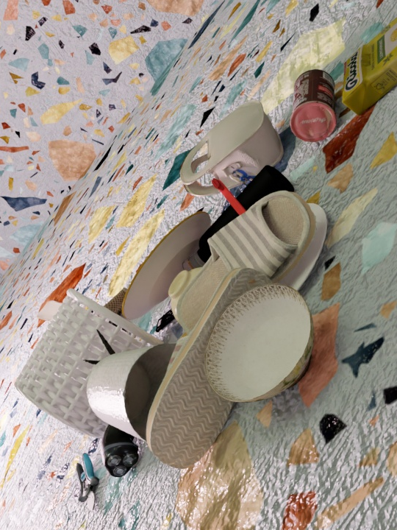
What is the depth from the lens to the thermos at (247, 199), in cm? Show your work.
Edges: (196, 253), (288, 179)
Actual size parallel to the image plane: about 19.4 cm
Size in pixels = sqrt((288 - 196)^2 + (253 - 179)^2) = 118 px
Focal length: about 670 px
Distance from the camera = focal length * actual size / size in pixels = 670 * 19.4 / 118 = 110.2 cm
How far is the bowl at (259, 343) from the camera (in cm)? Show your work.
Edges: (258, 286), (258, 401)
Actual size parallel to the image plane: about 13.1 cm
Size in pixels = 401 - 286 = 115 px
Distance from the camera = focal length * actual size / size in pixels = 670 * 13.1 / 115 = 76.3 cm
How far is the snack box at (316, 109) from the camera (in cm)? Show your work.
Edges: (313, 69), (313, 141)
Actual size parallel to the image plane: about 11.9 cm
Size in pixels = 141 - 69 = 72 px
Distance from the camera = focal length * actual size / size in pixels = 670 * 11.9 / 72 = 110.7 cm
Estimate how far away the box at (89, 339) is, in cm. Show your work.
Edges: (90, 298), (45, 389)
Actual size parallel to the image plane: about 20.0 cm
Size in pixels = sqrt((90 - 45)^2 + (389 - 298)^2) = 102 px
Distance from the camera = focal length * actual size / size in pixels = 670 * 20.0 / 102 = 131.4 cm
